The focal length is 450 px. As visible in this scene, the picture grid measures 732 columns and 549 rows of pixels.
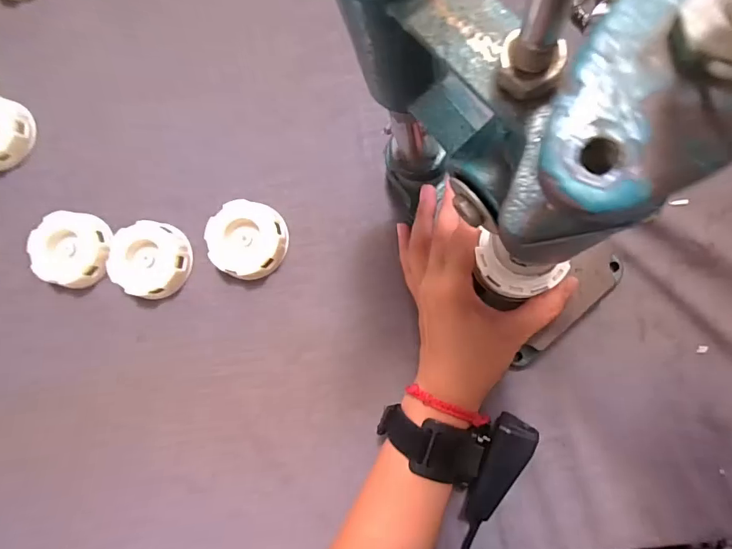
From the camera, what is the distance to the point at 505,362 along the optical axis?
299 mm

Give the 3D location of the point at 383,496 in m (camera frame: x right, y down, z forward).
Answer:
(0.013, 0.146, 0.296)

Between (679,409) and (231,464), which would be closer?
(679,409)

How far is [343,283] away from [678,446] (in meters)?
0.287

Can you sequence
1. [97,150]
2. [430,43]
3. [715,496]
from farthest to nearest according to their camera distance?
[97,150] → [715,496] → [430,43]

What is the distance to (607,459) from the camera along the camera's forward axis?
1.075 feet

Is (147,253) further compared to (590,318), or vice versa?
(147,253)

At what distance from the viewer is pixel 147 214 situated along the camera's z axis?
419 millimetres

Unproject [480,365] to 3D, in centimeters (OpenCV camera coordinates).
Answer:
(7.6, 6.0, 29.3)

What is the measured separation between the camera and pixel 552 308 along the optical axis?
0.285 meters

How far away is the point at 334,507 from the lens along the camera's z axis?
34.9 centimetres

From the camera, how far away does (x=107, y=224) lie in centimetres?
41.4

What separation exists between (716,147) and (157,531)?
1.426 feet

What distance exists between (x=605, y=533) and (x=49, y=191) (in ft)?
1.787

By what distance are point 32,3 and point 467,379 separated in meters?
0.536

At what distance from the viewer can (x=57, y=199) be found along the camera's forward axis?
0.431m

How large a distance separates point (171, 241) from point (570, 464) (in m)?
0.363

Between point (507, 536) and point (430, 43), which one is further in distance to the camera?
point (507, 536)

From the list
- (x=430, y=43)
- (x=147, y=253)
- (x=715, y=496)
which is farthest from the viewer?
(x=147, y=253)

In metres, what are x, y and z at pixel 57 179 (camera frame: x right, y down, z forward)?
(-0.278, -0.086, 0.438)

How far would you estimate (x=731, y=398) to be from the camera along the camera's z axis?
0.311 metres

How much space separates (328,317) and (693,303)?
0.284m

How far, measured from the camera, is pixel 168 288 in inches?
15.36
